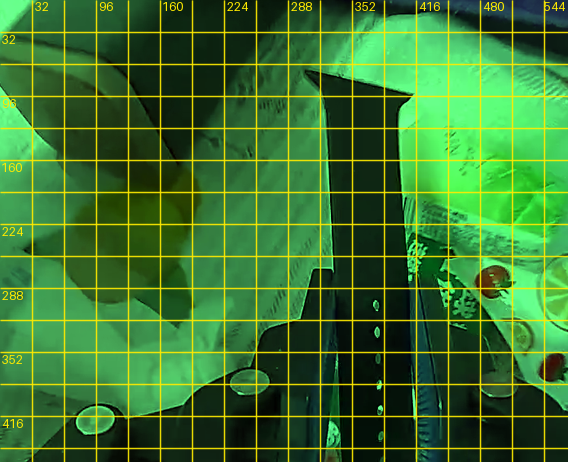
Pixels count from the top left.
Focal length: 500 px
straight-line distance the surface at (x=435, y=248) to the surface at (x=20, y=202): 18 cm.
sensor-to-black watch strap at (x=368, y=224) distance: 12 cm.
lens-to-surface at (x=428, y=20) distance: 18 cm.
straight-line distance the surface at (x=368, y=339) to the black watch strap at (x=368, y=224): 3 cm.
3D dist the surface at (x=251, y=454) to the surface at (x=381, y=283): 6 cm.
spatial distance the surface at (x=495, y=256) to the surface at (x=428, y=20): 10 cm.
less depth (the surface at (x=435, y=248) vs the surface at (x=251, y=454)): The surface at (x=251, y=454).
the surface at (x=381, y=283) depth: 12 cm.
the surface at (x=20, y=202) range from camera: 21 cm.
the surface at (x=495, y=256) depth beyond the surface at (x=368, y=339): 3 cm.
